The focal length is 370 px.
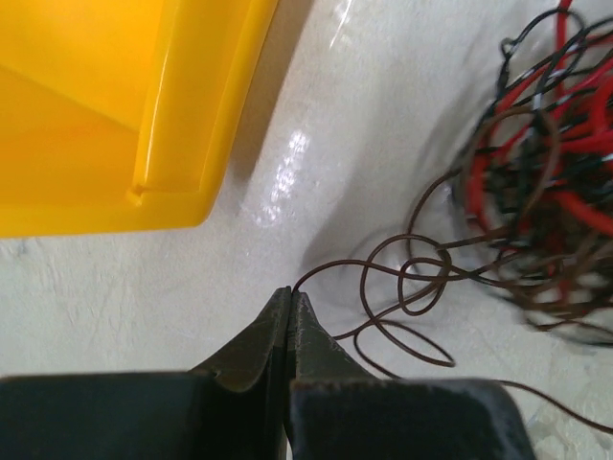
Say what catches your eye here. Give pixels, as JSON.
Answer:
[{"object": "dark brown cable", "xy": [412, 278]}]

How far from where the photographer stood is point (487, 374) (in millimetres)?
168

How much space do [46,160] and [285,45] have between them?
0.09 meters

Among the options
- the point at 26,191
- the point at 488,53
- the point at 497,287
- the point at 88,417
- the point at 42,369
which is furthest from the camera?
the point at 42,369

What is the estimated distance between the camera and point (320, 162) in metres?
0.14

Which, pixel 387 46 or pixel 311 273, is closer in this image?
pixel 387 46

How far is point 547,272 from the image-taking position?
13.4cm

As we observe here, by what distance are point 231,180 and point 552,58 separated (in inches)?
4.69

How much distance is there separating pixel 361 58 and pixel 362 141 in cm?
2.8

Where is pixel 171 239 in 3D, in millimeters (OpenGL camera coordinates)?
(-65, -3, -173)

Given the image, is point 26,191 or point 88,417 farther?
point 26,191

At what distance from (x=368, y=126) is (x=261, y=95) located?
0.136ft

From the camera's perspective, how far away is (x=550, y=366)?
0.16 metres

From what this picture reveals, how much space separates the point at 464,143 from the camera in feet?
0.43

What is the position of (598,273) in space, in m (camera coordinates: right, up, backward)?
(0.100, -0.014, -0.129)

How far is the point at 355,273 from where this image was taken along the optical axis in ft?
0.53

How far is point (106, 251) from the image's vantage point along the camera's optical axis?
183mm

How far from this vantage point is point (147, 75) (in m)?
0.14
